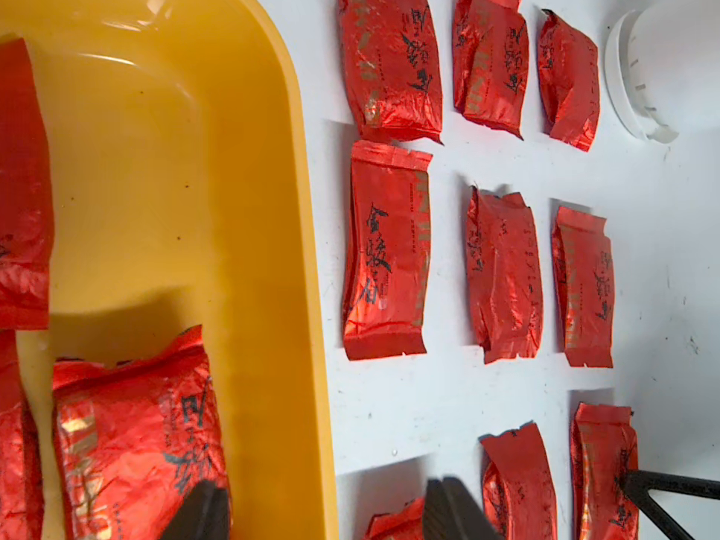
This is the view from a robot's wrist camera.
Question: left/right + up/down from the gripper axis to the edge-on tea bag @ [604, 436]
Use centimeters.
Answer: Right 19.4 centimeters and down 20.4 centimeters

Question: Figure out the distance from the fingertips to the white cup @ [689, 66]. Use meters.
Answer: ~0.438 meters

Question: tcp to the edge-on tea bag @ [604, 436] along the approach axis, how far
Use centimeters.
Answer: ~18.8 centimeters

